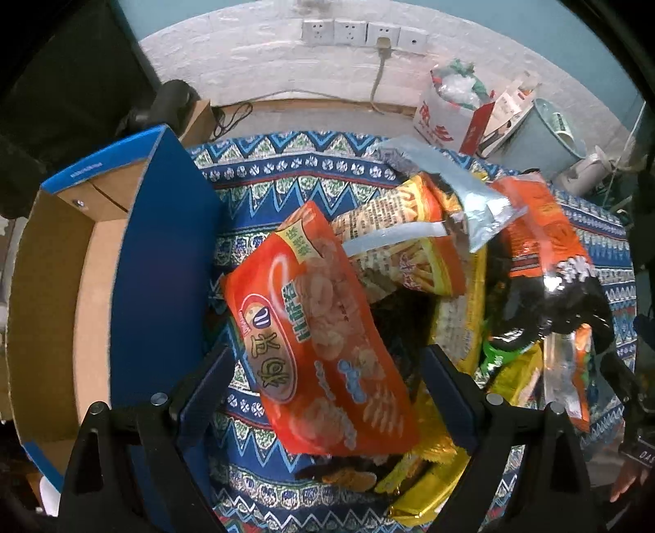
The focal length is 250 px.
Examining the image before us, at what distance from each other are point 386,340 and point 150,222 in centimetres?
18.3

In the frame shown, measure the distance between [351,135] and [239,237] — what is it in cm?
14.1

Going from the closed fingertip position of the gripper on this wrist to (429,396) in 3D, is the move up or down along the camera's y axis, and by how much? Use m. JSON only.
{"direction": "down", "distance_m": 0.032}

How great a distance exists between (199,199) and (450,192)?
0.18 metres

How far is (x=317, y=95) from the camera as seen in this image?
2.176 ft

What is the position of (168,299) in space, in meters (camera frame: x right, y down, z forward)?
(-0.100, 0.015, 0.137)

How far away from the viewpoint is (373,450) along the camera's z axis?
0.327 ft

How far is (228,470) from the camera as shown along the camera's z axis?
15.9cm

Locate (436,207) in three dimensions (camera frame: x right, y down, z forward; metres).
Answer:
(0.069, -0.043, 0.142)

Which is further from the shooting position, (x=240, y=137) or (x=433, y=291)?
(x=240, y=137)

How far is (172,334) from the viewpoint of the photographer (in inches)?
5.56

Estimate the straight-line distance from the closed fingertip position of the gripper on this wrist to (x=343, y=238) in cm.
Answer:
6.1

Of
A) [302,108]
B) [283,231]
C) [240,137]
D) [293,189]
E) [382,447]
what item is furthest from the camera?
[302,108]

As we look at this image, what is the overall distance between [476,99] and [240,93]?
71.5 centimetres

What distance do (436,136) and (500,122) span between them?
23.5 cm

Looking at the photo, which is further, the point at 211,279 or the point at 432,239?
the point at 211,279

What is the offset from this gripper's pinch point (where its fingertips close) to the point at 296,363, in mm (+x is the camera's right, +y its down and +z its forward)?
(-16, 14, 4)

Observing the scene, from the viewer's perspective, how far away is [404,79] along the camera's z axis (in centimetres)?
55.8

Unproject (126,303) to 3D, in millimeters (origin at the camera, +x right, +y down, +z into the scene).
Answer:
(-100, 14, 96)

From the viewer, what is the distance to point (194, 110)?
60.2 centimetres

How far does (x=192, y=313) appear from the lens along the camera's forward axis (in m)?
0.17

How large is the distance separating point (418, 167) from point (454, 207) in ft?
0.15

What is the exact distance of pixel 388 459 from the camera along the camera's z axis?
125 millimetres

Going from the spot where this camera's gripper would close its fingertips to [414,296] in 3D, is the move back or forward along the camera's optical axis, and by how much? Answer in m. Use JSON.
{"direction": "forward", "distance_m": 0.065}

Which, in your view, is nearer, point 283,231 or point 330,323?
point 330,323

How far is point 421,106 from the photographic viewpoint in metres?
0.56

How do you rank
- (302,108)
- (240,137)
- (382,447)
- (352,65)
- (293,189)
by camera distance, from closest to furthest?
(382,447), (293,189), (240,137), (352,65), (302,108)
